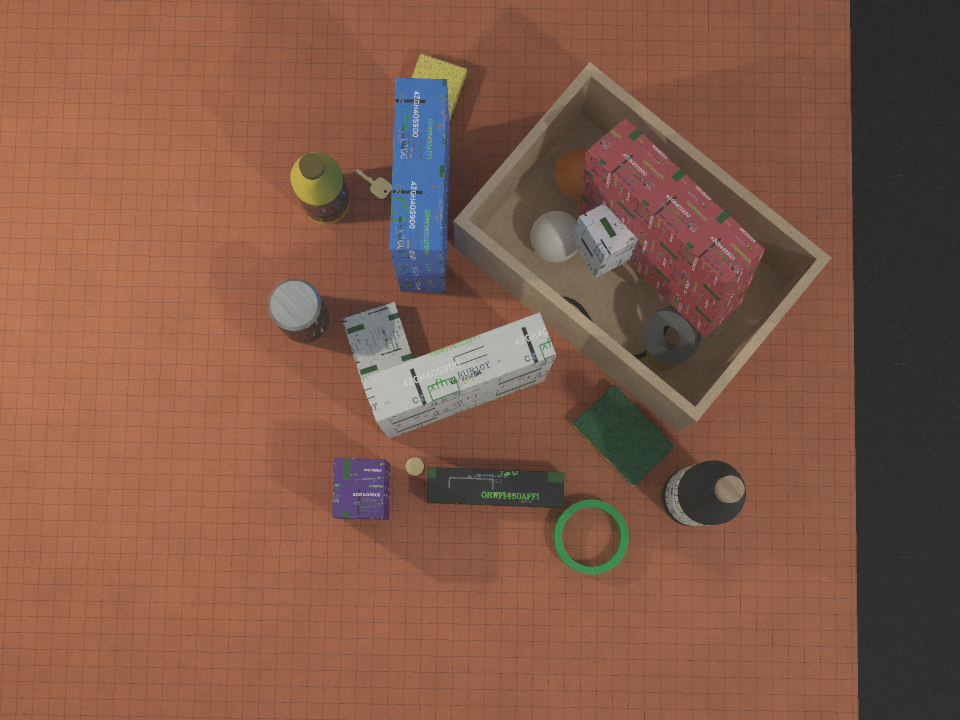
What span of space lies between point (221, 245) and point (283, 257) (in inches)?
3.30

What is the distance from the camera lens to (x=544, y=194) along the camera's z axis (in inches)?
79.01

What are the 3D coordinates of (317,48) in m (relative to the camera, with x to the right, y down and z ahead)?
(-0.219, -0.419, 2.031)

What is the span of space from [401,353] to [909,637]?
1.186 meters

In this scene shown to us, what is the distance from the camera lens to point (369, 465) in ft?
6.037

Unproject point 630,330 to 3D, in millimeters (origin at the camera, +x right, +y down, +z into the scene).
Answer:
(198, -39, 1986)

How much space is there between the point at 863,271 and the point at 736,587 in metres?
0.944

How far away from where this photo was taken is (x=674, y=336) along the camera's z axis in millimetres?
1986

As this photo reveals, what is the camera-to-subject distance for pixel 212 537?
195.2 cm

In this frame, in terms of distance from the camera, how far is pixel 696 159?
6.047 feet

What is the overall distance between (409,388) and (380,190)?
0.403 meters

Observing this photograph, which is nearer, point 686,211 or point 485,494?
point 686,211

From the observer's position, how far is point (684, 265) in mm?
1766

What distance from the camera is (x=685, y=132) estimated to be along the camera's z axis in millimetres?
2022

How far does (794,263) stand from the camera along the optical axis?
6.257 ft

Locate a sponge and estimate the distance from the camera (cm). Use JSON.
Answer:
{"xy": [623, 435], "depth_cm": 194.8}

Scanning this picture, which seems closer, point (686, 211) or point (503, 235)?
point (686, 211)
